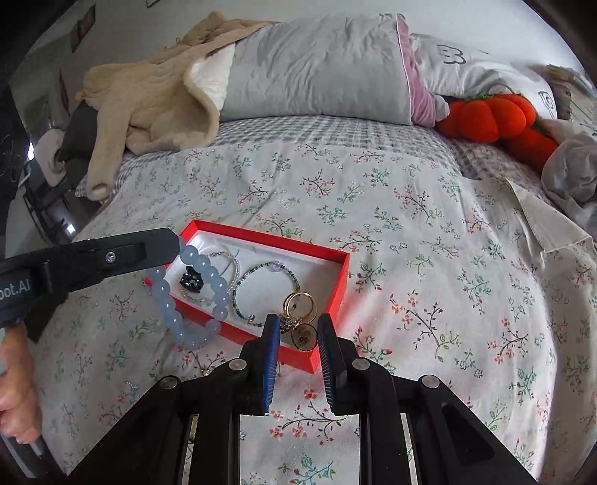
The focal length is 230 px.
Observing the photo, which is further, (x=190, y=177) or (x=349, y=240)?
(x=190, y=177)

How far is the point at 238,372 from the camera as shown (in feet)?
0.234

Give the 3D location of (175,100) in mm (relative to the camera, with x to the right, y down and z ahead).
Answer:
(-490, -644, 643)

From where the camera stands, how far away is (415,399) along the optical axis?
0.197 ft

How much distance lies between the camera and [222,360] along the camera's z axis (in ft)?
0.624

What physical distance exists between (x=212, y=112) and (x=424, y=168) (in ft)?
1.581

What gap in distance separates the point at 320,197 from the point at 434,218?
0.179m

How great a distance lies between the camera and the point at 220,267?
22.1cm

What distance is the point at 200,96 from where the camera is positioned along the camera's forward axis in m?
0.434

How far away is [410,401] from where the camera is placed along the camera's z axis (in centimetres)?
6.0

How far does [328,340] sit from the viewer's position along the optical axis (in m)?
0.093

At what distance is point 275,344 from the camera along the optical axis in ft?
0.306

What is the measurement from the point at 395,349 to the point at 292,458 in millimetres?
127

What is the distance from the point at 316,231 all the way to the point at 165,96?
924mm

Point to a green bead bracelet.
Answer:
(261, 287)

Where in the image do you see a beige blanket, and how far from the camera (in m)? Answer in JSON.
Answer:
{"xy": [149, 100], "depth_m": 0.622}

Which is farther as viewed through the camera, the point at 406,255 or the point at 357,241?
the point at 357,241

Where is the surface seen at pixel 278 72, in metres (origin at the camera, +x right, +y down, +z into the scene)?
(-0.064, -0.565, 0.511)

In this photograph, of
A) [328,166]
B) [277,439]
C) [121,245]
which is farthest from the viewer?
[328,166]
